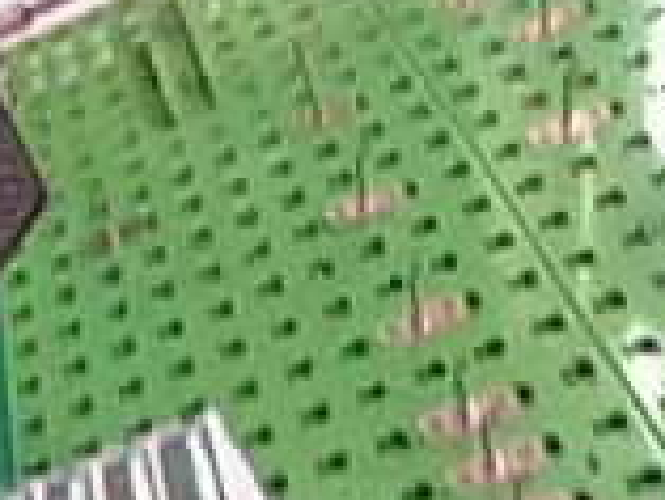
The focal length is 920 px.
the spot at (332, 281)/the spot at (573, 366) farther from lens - the spot at (332, 281)
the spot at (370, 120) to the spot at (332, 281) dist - 21.2 cm
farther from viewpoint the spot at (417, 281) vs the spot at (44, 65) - the spot at (44, 65)
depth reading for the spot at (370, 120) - 97.5 cm
